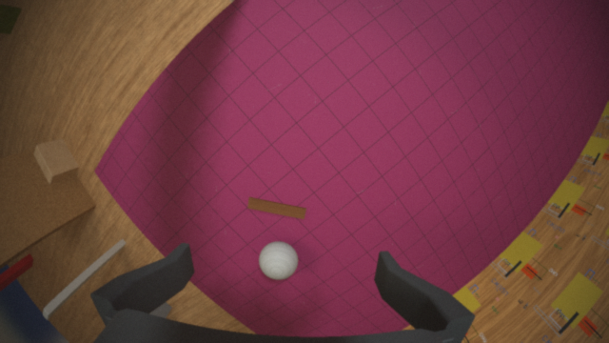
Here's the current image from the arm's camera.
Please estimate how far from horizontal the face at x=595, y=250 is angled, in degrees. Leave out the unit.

90

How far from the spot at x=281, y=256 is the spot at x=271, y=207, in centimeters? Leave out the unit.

7.0

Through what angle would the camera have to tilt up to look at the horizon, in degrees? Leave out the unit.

76

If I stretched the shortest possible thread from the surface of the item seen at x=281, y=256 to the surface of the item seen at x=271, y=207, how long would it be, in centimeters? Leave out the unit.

3.8

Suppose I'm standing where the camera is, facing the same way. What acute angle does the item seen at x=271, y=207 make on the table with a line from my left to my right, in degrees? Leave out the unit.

11

